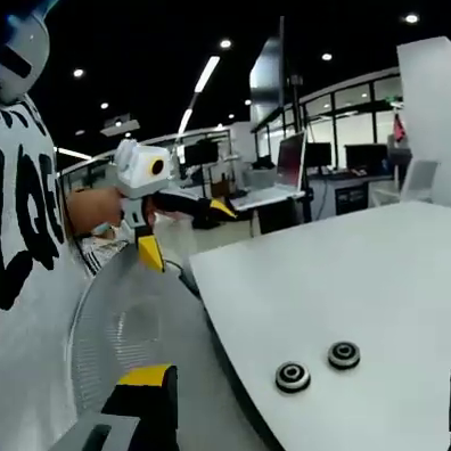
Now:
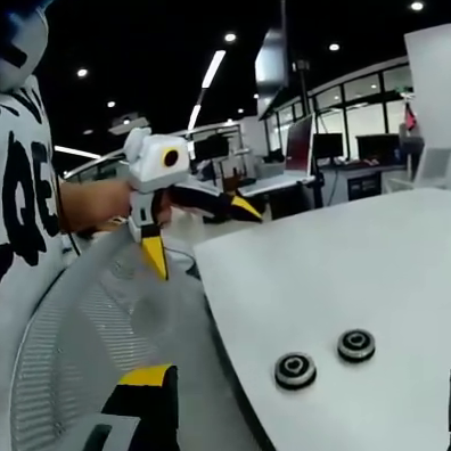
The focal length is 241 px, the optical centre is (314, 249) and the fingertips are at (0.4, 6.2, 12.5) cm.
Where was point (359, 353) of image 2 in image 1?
[346, 362]
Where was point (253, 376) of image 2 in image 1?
[255, 381]
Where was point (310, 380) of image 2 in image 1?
[306, 385]
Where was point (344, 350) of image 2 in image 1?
[334, 359]
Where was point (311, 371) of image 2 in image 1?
[306, 378]
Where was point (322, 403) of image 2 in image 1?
[318, 406]
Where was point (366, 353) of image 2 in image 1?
[352, 362]
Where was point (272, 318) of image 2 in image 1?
[269, 330]
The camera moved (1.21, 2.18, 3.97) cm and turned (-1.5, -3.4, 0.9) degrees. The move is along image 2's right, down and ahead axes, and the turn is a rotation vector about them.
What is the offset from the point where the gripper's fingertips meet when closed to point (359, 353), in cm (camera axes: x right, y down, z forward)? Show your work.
Match in image 1: (346, 362)
Lens distortion: too large to triangulate
Depth ≈ 23.5 cm
Right of the camera ≈ 4.8 cm
Down from the camera ≈ 11.0 cm
From the fingertips = (right, down, depth) − fingertips = (4.8, 11.0, 23.5) − (0.4, 6.2, 12.5) = (4.4, 4.8, 11.0) cm
Between the fingers? no
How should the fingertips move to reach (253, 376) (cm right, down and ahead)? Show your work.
Match in image 1: (255, 381)
Lens distortion: too large to triangulate
Depth ≈ 23.6 cm
Right of the camera ≈ -6.8 cm
Down from the camera ≈ 14.1 cm
From the fingertips = (right, down, depth) − fingertips = (-6.8, 14.1, 23.6) − (0.4, 6.2, 12.5) = (-7.2, 7.9, 11.1) cm
Between the fingers? no
